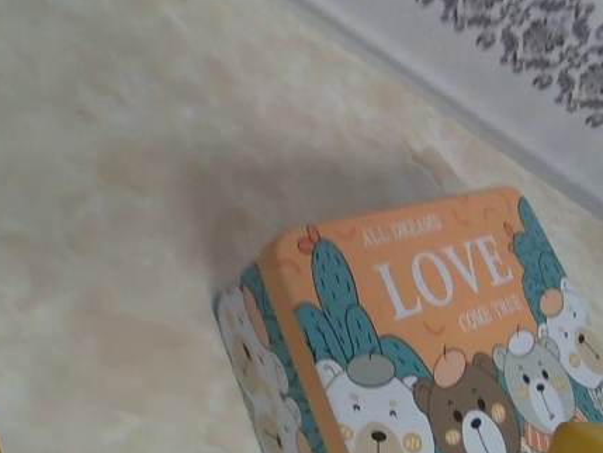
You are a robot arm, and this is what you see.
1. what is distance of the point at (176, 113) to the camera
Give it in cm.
About 31.6cm
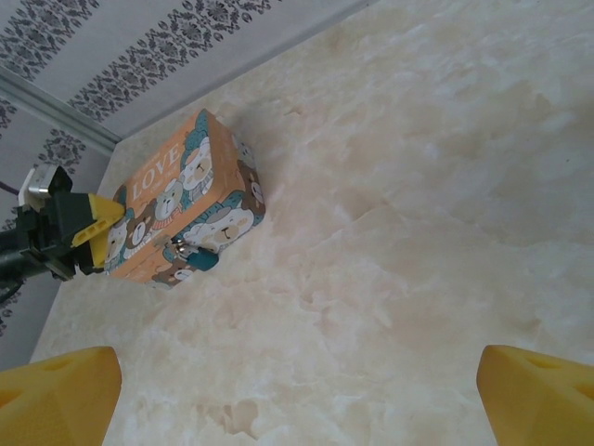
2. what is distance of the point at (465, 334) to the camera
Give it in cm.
About 21.5cm
